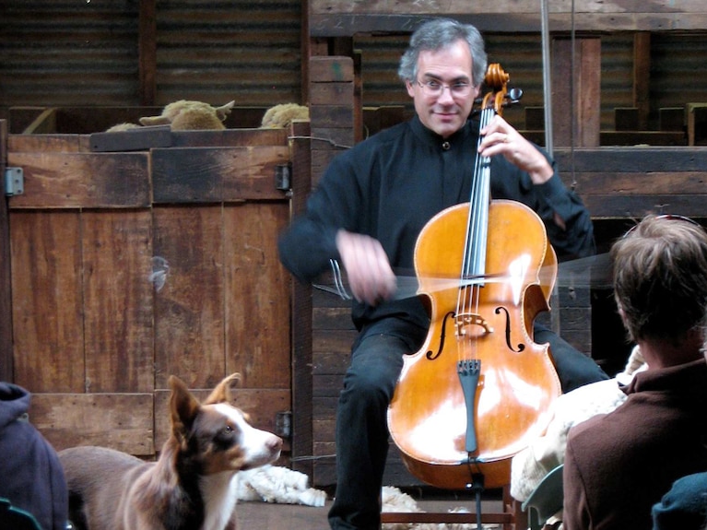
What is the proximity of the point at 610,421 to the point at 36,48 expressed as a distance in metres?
8.66

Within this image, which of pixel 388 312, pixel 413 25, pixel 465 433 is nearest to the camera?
pixel 465 433

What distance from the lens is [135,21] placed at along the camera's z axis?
12.3m

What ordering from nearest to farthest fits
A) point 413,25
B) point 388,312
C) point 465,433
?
1. point 465,433
2. point 388,312
3. point 413,25

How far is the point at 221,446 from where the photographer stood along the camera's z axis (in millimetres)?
5833

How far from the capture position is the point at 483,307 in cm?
588

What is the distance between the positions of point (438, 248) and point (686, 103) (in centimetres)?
663

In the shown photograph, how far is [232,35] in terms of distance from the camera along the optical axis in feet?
40.3

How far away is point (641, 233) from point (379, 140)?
9.93ft

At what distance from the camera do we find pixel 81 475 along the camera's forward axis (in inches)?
246

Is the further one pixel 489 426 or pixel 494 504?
pixel 494 504

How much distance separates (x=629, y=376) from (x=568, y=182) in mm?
4070

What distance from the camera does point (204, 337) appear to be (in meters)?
8.83

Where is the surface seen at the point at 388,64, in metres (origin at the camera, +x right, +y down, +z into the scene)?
(0.18, -1.03, 12.39)

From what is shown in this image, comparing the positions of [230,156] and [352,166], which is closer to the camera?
[352,166]

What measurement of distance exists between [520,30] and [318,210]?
201 cm

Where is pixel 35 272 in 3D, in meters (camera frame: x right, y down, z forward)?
(-1.15, 0.03, 8.74)

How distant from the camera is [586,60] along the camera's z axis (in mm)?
8513

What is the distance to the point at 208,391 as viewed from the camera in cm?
877

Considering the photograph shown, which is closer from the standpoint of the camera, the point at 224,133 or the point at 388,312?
the point at 388,312

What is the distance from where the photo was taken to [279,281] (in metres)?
8.84

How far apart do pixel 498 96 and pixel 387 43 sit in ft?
19.3

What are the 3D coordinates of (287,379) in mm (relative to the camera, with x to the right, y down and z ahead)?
(-244, 420, 8882)
